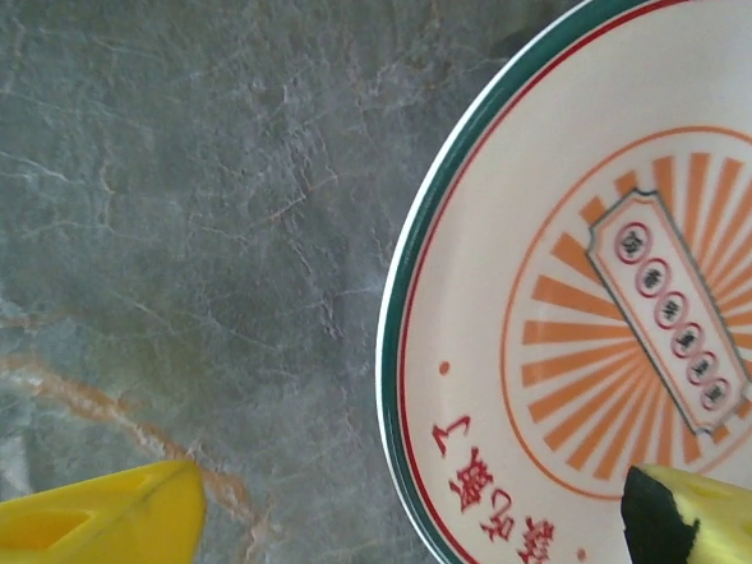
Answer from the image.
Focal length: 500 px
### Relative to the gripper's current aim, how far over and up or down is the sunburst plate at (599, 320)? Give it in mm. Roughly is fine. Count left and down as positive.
(-52, -9)

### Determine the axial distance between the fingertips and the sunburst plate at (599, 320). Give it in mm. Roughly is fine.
54

